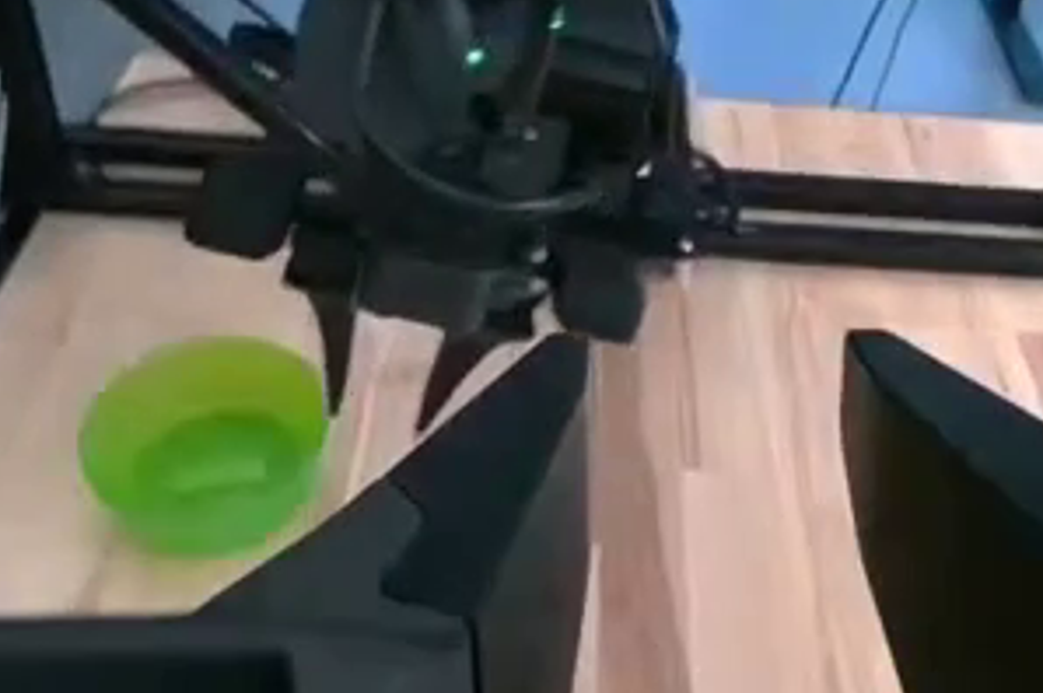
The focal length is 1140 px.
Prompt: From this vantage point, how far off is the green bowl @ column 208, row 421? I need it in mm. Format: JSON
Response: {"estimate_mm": 606}

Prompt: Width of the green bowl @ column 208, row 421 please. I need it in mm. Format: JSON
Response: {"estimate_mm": 115}

